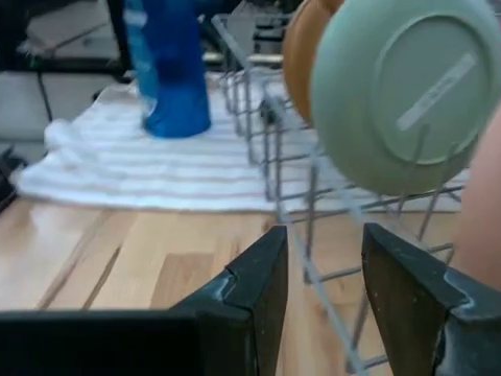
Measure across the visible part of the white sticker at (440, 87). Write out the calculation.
Physical span: about 8.7 cm
Edges: (399, 128), (473, 56)
Span in pixels = sqrt((473 - 399)^2 + (128 - 56)^2) = 103 px
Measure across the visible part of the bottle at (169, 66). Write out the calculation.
Physical span: about 9.1 cm
Edges: (135, 71), (203, 62)
Span in pixels = sqrt((203 - 135)^2 + (71 - 62)^2) = 69 px
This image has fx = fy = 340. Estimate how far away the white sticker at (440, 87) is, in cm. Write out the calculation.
Depth = focal length * physical span / span in pixels = 340 * 8.7 / 103 = 28.7 cm
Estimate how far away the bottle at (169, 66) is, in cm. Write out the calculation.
Depth = focal length * physical span / span in pixels = 340 * 9.1 / 69 = 44.8 cm
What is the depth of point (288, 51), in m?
0.359
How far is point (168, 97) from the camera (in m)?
0.468
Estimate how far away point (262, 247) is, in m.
0.087
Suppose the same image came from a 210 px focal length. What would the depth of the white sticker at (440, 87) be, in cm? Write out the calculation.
Depth = focal length * physical span / span in pixels = 210 * 8.7 / 103 = 17.7 cm
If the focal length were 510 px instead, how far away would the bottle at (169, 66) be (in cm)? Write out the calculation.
Depth = focal length * physical span / span in pixels = 510 * 9.1 / 69 = 67.3 cm
